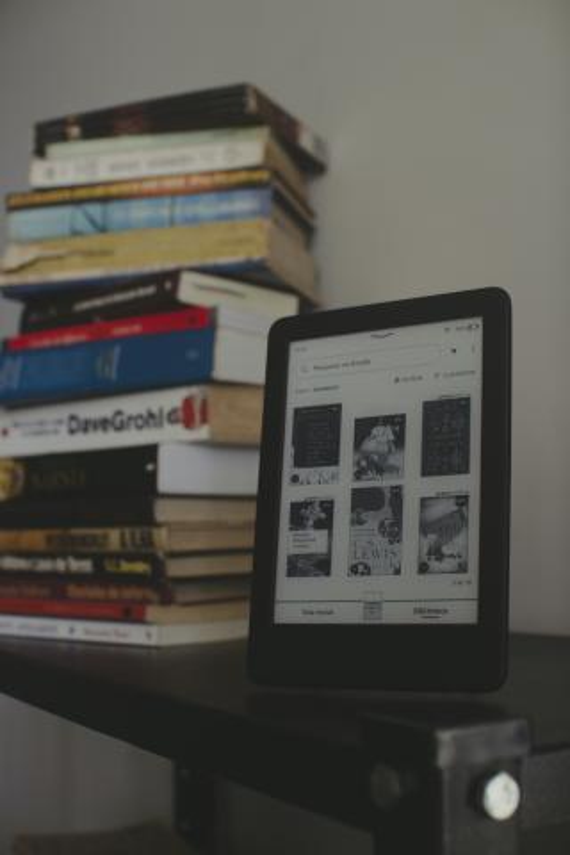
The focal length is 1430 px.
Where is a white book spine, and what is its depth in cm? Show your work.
Pixel: (146, 162)
Edge pixels: (31, 175), (264, 150)
Size in the image = sqrt((264 - 31)**2 + (175 - 150)**2) = 234 px
True size ~ 14.5 cm
Depth = focal length * true size / size in the image = 1430 * 14.5 / 234 = 88.6 cm
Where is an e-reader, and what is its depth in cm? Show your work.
Pixel: (385, 496)
Edge pixels: (367, 684), (407, 300)
Size in the image = sqrt((407 - 367)**2 + (684 - 300)**2) = 386 px
True size ~ 16.8 cm
Depth = focal length * true size / size in the image = 1430 * 16.8 / 386 = 62.2 cm
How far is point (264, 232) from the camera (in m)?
0.836
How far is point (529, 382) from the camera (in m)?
0.810
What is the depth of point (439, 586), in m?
0.598
